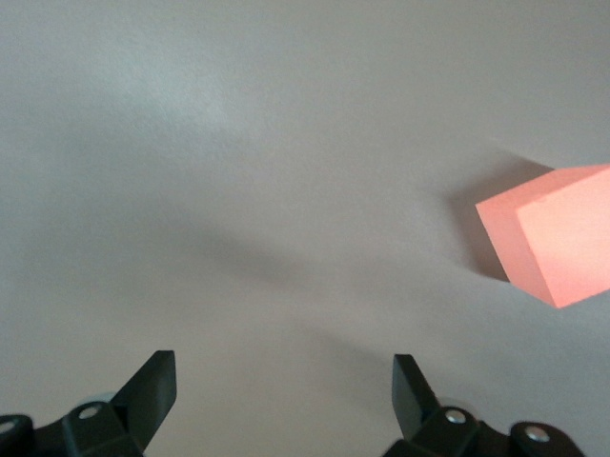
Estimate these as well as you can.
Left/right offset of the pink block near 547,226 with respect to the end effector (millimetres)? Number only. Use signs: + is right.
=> +138
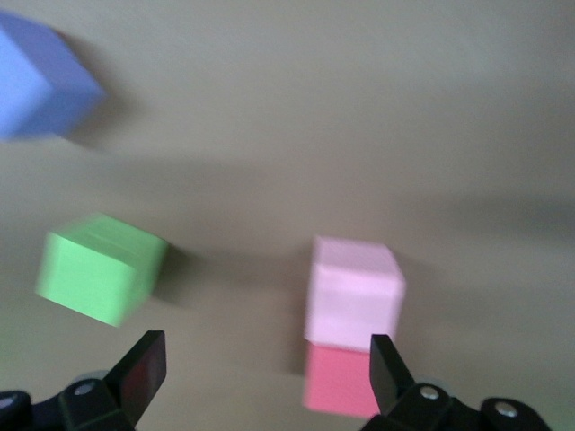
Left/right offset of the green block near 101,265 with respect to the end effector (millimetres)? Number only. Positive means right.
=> -133
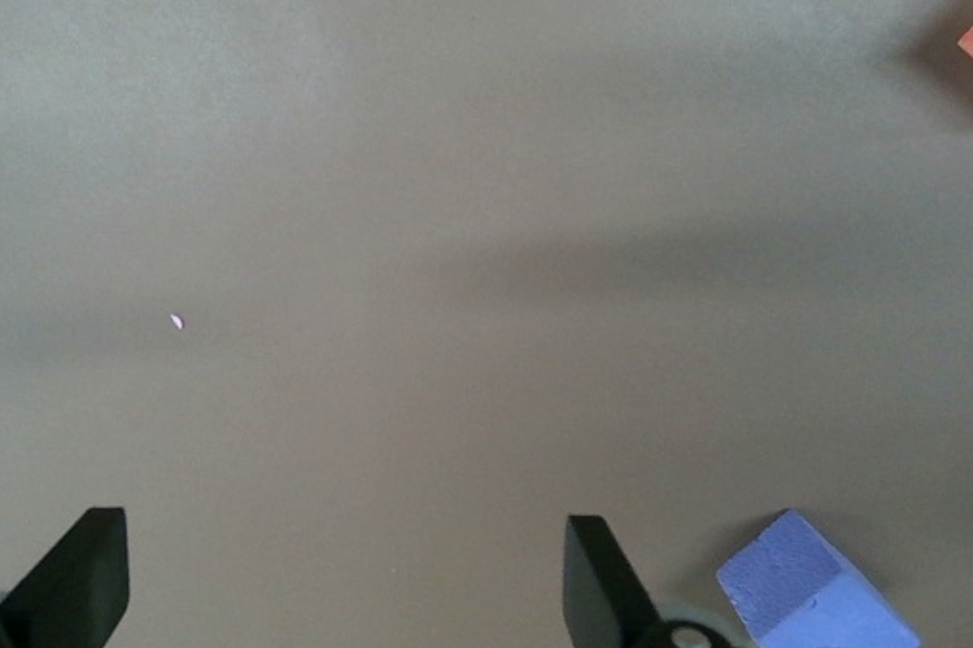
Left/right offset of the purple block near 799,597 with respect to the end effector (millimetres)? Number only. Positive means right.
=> +218
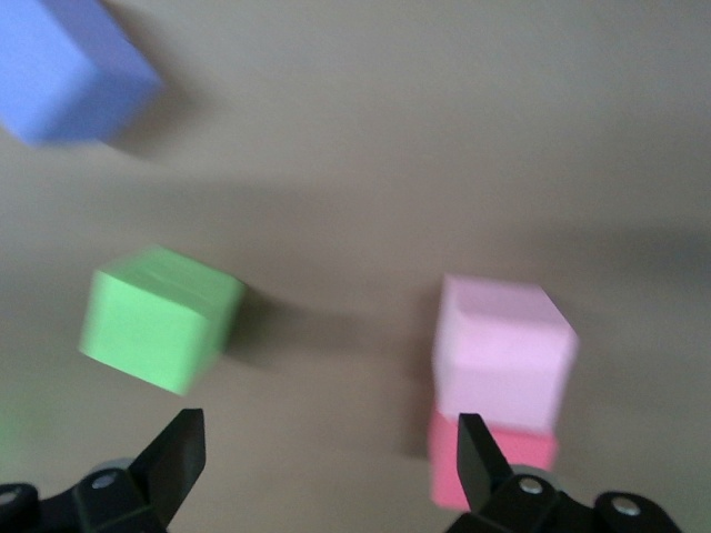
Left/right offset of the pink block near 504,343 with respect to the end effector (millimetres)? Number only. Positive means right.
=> +84
